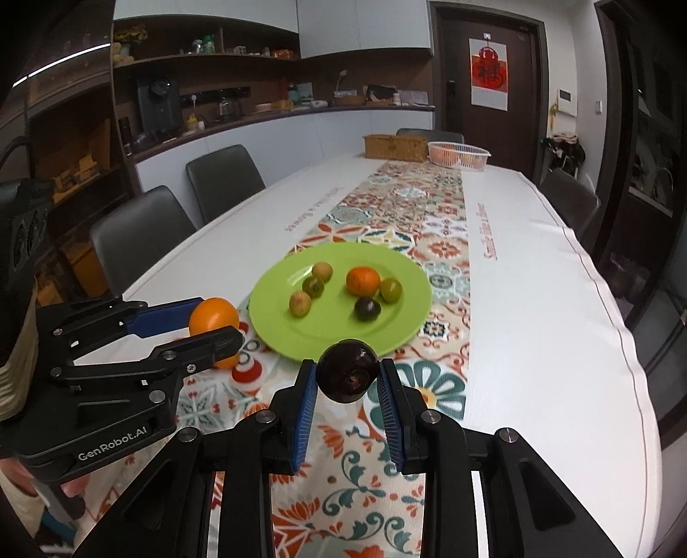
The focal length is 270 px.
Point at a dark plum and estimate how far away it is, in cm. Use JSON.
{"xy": [346, 375], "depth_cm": 10.6}
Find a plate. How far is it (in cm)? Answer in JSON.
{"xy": [412, 310], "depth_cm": 28.5}
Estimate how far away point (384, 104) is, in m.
1.65
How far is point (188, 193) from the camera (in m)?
0.94
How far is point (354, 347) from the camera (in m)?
0.11
